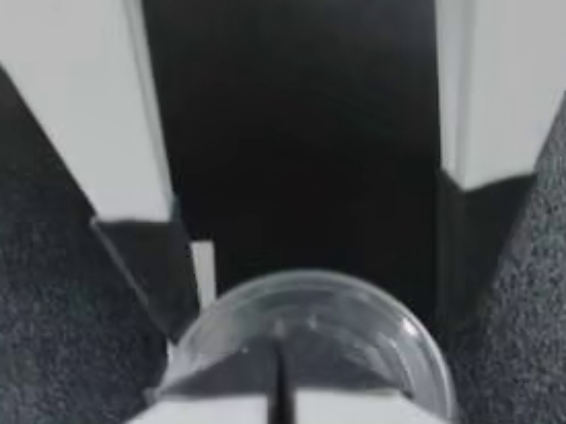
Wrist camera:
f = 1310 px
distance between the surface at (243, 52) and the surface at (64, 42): 10 cm
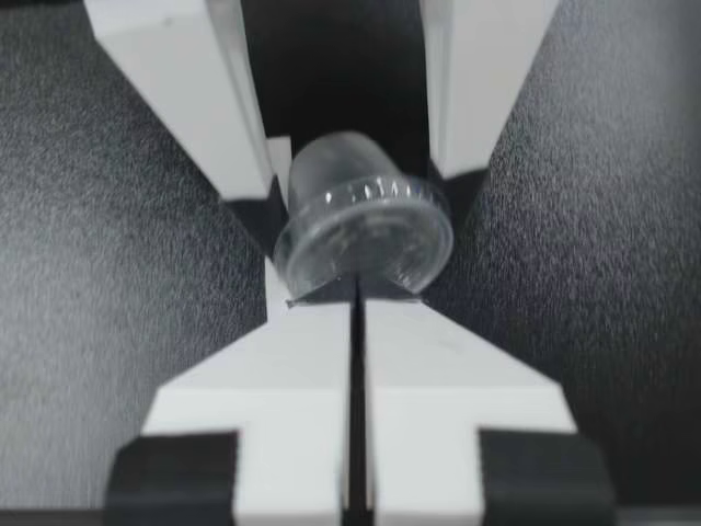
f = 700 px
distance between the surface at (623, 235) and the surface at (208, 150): 12 cm
